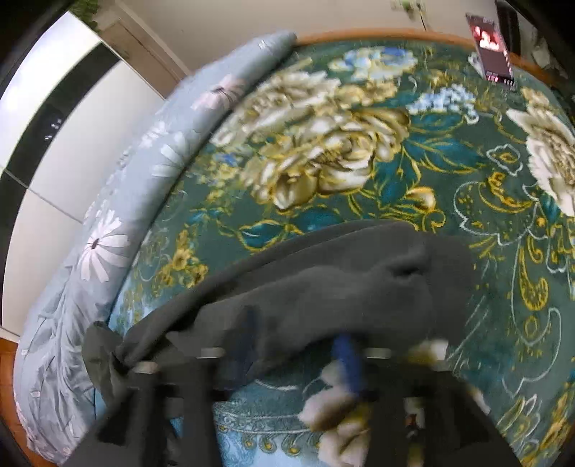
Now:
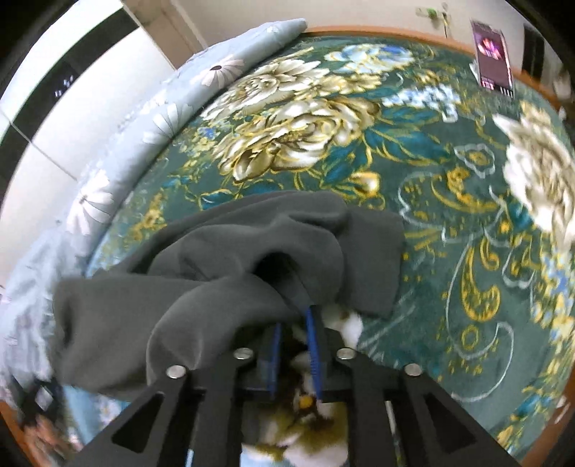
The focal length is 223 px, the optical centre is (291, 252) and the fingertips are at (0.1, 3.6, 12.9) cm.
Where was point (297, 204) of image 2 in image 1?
[376, 244]
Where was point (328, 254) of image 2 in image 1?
[424, 300]
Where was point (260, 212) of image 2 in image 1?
[332, 253]
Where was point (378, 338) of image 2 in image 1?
[462, 347]
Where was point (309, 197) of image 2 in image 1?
[385, 232]
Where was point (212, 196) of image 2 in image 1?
[255, 229]
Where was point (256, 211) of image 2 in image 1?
[327, 252]
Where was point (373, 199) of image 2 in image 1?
[434, 215]
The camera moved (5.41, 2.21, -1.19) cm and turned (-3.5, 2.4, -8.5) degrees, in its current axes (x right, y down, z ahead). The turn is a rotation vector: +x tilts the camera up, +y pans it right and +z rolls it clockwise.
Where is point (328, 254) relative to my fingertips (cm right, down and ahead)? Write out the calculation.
Same point in image 1: (424, 300)
Lens distortion: too large to triangulate
Depth by eye ≈ 14.0 cm
Right of the camera = (x - centre x) · depth / focal length = (328 - 291) · 14.0 / 223 = 2.3 cm
Down from the camera = (y - centre y) · depth / focal length = (254 - 252) · 14.0 / 223 = 0.1 cm
Offset = (right, down, depth) - fingertips = (2.3, 0.1, 14.0) - (0.1, 3.6, 12.9) = (2.2, -3.5, 1.1) cm
If I closed now, would that point be between the fingertips? no
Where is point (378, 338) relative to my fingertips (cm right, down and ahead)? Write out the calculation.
Same point in image 1: (462, 347)
Lens distortion: too large to triangulate
Depth by eye ≈ 14.8 cm
Right of the camera ≈ 6.5 cm
Down from the camera ≈ 6.4 cm
Offset = (right, down, depth) - fingertips = (6.5, 6.4, 14.8) - (0.1, 3.6, 12.9) = (6.4, 2.8, 1.9) cm
If I closed now, would that point be between the fingertips? no
